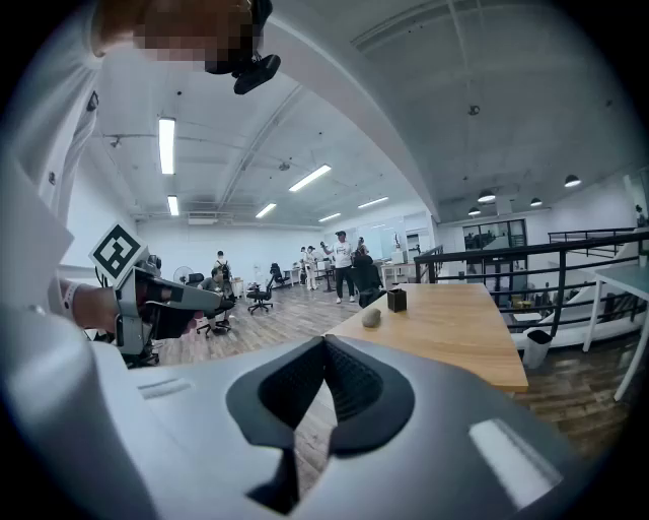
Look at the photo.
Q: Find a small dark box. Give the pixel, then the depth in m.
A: (397, 300), 0.84 metres
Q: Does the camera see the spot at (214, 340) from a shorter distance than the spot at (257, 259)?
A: Yes
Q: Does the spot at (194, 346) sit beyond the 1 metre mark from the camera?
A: Yes
